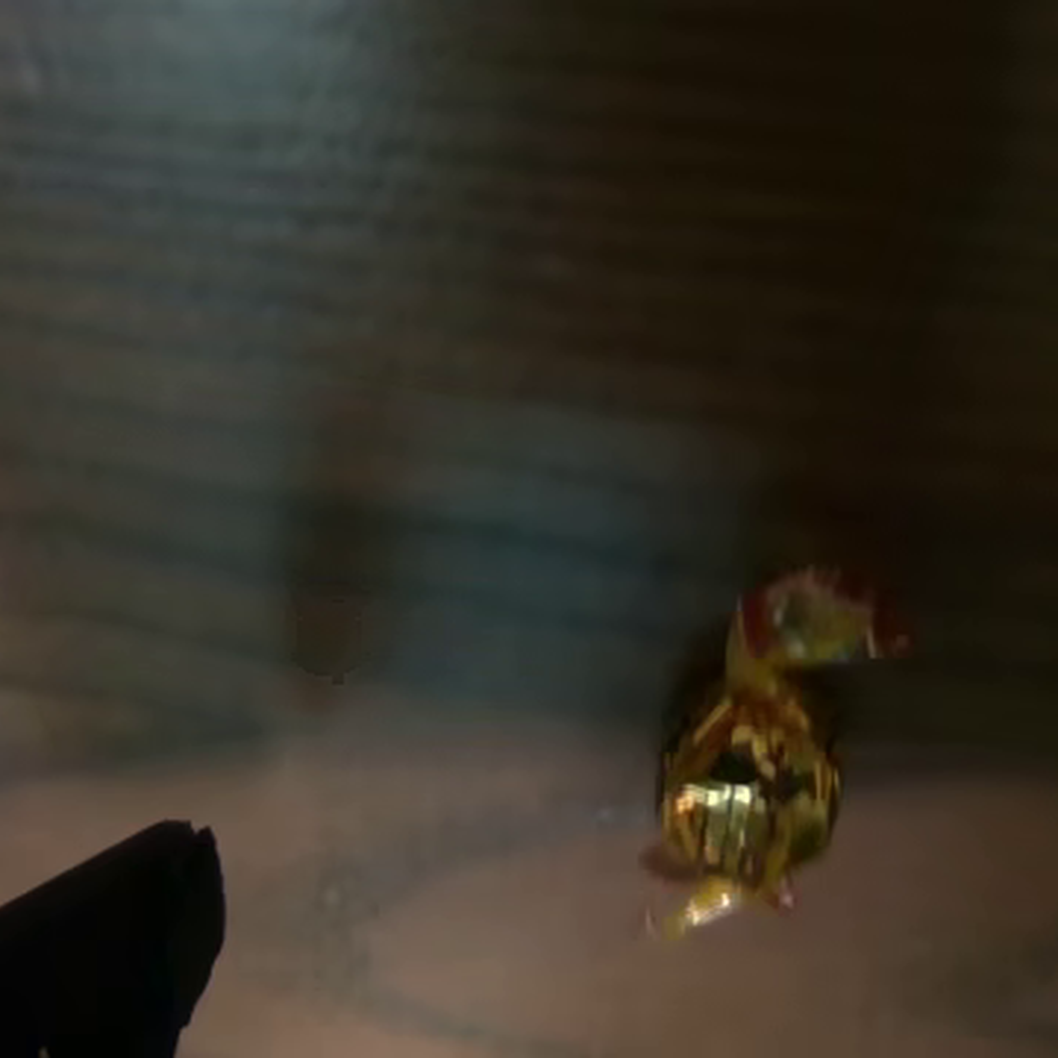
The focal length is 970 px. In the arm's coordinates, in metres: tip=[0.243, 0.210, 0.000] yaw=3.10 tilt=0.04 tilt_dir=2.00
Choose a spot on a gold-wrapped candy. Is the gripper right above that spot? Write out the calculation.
Gold-wrapped candy: at (747, 771)
Going straight down, the gripper lands at: (658, 815)
Error right in the image ~ 0.009 m
Error up in the image ~ 0.006 m
Image right, in the arm's axes = (cos(yaw), sin(yaw)) = (cos(3.10), sin(3.10)) = (-0.999, 0.042)
Image up, in the arm's axes = (-sin(yaw), cos(yaw)) = (-0.042, -0.999)
Move = error right * image right + error up * image up = 0.009 * (-0.999, 0.042) + 0.006 * (-0.042, -0.999) = (-0.009, -0.006) m
Goal = tip + move = (0.243, 0.210) + (-0.009, -0.006) = (0.234, 0.204) m
Distance to move = sqrt((-0.009)**2 + (-0.006)**2) = 0.011 m
Lined up (within 0.02 m)? 0.011 < 0.02, so yes
